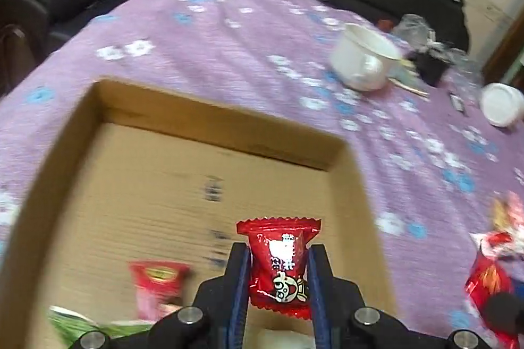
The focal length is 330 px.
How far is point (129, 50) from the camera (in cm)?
28.3
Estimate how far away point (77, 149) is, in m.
0.186
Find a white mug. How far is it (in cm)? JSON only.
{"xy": [363, 57], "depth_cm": 35.5}
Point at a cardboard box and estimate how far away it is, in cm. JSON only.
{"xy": [148, 174], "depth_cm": 20.8}
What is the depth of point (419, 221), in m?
0.280
